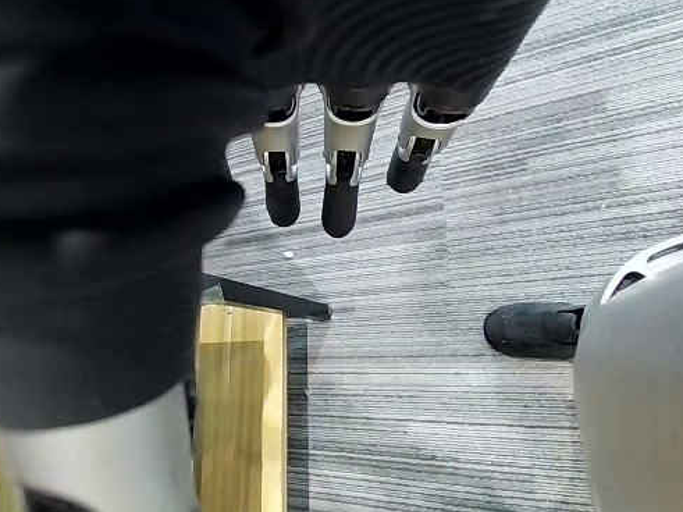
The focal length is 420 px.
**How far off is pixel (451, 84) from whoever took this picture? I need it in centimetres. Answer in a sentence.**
Seen from the camera, pixel (451, 84) lies at a depth of 8.4 centimetres.

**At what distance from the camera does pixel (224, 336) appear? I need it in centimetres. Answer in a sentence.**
In this image, the depth of pixel (224, 336) is roughly 50.9 centimetres.

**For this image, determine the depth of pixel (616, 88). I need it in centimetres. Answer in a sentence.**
Pixel (616, 88) sits 55.6 centimetres from the camera.

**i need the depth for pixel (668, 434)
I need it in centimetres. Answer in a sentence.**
From where the picture was taken, pixel (668, 434) is about 11.9 centimetres away.

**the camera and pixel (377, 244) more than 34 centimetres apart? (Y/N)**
Y

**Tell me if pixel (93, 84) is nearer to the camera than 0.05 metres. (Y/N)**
Y

